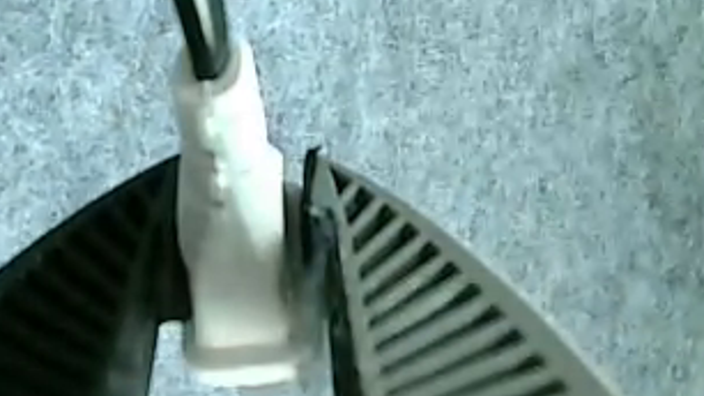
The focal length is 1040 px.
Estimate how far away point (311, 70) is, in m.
0.189
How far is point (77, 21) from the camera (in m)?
0.164
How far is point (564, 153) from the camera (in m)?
0.230
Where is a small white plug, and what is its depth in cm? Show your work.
Position in the image: (228, 254)
Endpoints: (176, 218), (283, 210)
Size in pixels = sqrt((283 - 176)^2 + (218 - 210)^2) = 107 px
Physical size ≈ 1.2 cm
Depth = focal length * physical size / size in pixels = 1040 * 1.2 / 107 = 11.7 cm
